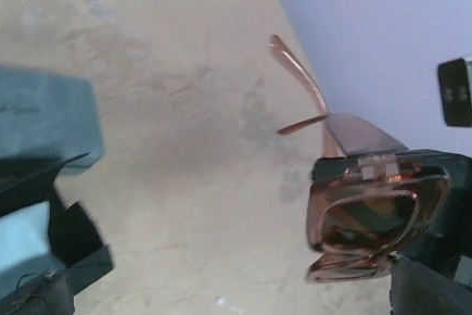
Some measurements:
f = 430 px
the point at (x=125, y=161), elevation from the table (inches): 0
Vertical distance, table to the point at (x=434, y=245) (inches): 8
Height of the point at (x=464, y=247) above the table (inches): 9
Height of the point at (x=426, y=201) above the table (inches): 9
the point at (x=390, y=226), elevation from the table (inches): 9
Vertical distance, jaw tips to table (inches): 9
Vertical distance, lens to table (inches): 11
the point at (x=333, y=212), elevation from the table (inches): 8
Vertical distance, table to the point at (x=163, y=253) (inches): 0
